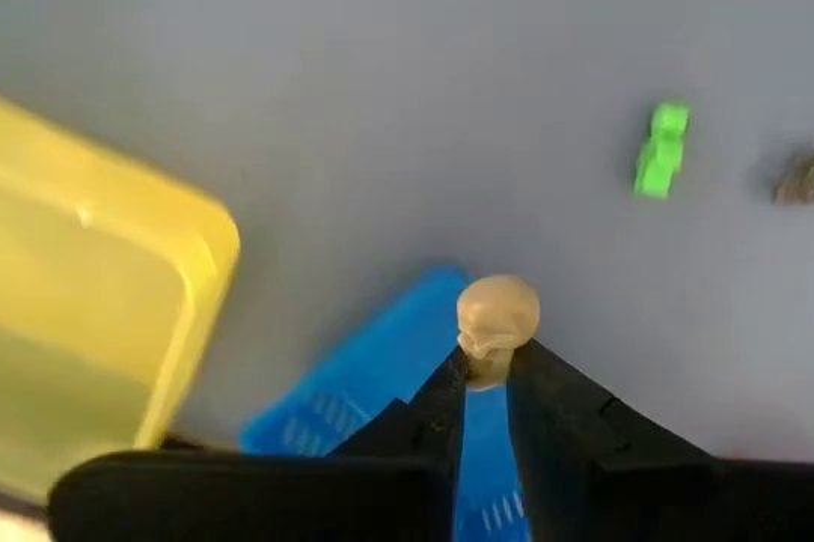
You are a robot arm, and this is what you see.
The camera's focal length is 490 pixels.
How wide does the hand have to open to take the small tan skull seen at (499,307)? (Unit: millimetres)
Approx. 15 mm.
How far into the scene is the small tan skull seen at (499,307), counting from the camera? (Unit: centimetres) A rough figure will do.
Approx. 10 cm.
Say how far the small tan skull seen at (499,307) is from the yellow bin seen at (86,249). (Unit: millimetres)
Approx. 208 mm.
